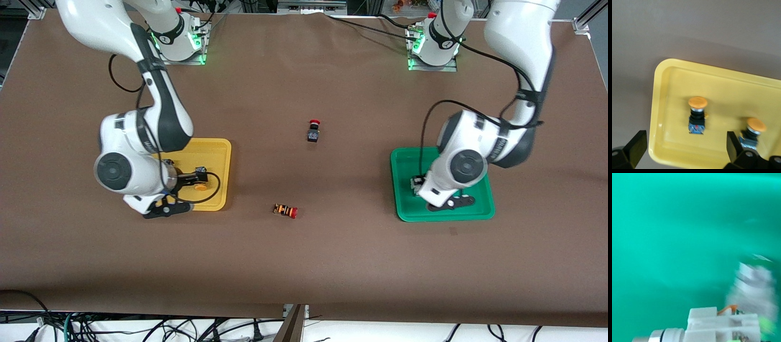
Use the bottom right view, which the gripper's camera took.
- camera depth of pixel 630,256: 285 mm
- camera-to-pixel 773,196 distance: 224 mm
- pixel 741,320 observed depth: 144 mm
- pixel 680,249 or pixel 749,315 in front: pixel 749,315
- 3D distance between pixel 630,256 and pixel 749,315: 171 mm
